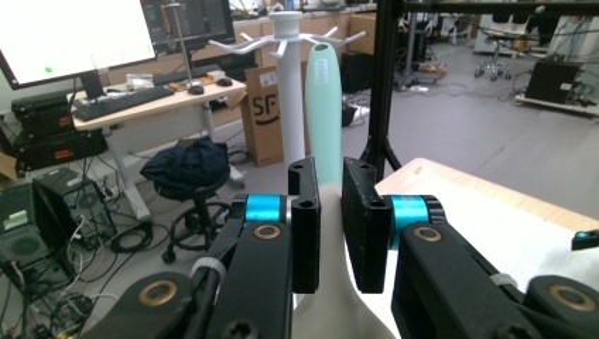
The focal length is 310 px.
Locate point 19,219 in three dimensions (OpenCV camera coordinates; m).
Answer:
(-1.066, 0.190, 1.156)

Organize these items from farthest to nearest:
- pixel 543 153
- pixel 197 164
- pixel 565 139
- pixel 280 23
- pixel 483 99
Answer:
pixel 483 99
pixel 565 139
pixel 543 153
pixel 197 164
pixel 280 23

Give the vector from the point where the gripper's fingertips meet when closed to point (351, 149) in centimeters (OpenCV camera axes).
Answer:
(38.6, -16.7, 226.2)

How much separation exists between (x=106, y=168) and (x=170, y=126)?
2.226ft

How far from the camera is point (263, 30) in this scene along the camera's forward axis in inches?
96.94

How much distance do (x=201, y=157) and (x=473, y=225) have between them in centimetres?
94.8

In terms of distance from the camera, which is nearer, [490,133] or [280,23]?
[280,23]

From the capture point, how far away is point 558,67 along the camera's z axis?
8.560 ft

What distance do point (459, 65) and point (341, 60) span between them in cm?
210.3

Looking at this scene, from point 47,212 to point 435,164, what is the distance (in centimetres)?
157.1

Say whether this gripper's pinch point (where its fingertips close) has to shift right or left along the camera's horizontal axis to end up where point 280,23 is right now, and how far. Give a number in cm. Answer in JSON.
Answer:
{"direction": "left", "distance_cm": 2.3}

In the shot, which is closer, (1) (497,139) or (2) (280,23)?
(2) (280,23)

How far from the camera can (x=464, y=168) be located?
2006 mm

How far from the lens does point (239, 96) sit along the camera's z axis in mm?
1892

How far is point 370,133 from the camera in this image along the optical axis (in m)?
1.681

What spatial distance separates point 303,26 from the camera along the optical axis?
3.003 m

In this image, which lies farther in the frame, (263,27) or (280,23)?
(263,27)

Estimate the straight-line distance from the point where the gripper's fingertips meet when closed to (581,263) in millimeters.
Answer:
677

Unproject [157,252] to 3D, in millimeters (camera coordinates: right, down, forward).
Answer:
(-694, 402, 1489)

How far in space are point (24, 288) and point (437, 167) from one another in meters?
1.578

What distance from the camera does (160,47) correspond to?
1624mm

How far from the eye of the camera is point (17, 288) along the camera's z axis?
3.907 feet

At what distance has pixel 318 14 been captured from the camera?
3.075 meters

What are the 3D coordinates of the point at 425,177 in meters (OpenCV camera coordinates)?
(0.334, 0.020, 0.812)

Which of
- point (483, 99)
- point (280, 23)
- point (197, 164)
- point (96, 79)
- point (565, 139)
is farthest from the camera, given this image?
point (483, 99)

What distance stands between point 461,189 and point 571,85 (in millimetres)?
2760

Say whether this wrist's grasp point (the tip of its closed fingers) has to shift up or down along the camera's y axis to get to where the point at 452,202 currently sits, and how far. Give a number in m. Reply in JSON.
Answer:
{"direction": "down", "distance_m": 0.070}
